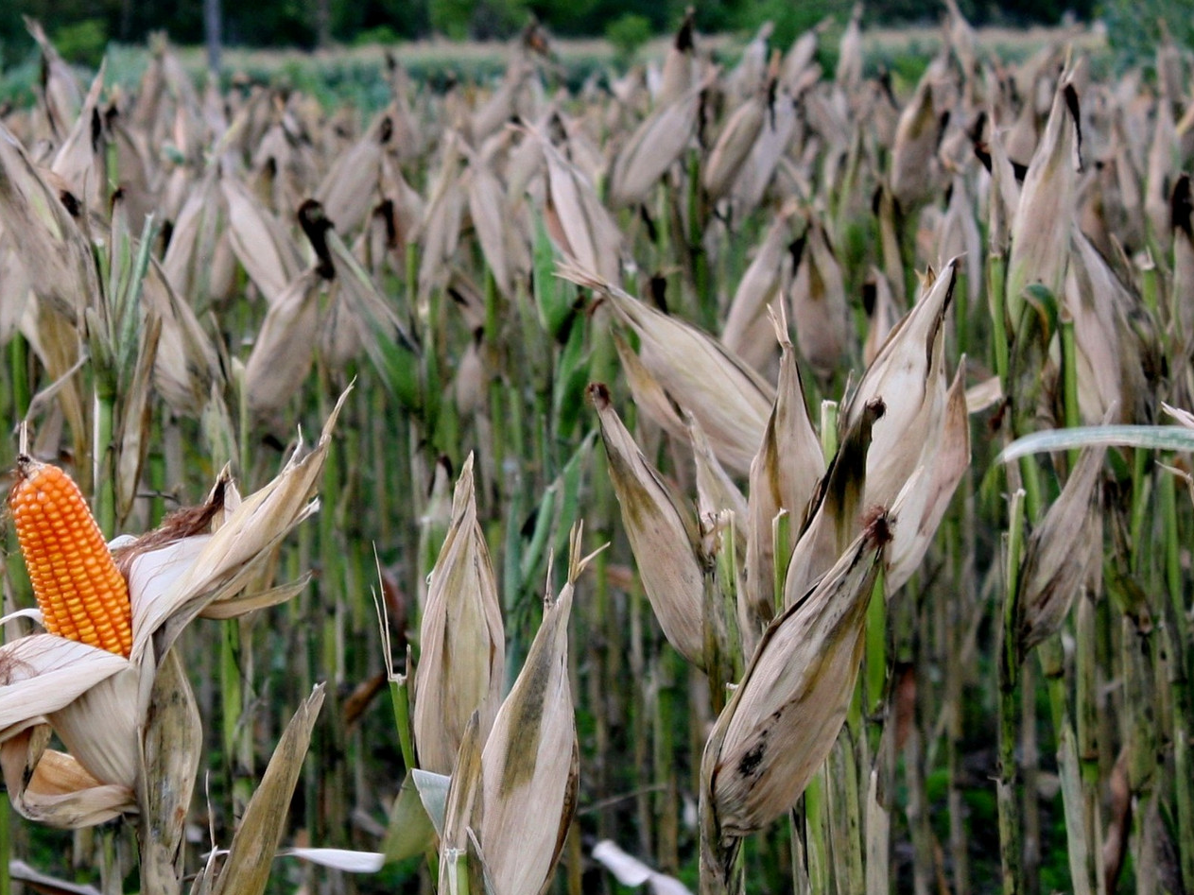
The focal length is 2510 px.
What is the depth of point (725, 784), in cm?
163.9
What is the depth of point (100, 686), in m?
1.62
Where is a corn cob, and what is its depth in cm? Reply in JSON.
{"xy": [68, 559], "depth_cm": 165.4}
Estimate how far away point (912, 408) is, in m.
1.77
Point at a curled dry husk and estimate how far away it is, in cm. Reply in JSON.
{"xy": [104, 678], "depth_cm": 161.2}
